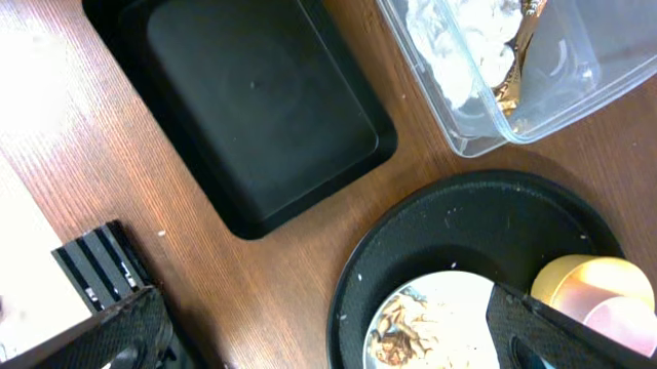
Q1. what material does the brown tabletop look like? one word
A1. Wood

Q2. Identify whether the black tray at <258, 114> is left or right of the gripper in the image. Tell me briefly.
A2. The answer is left.

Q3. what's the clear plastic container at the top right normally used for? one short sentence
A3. It's normally used for storing things.

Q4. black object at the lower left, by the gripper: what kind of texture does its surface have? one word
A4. Ridged

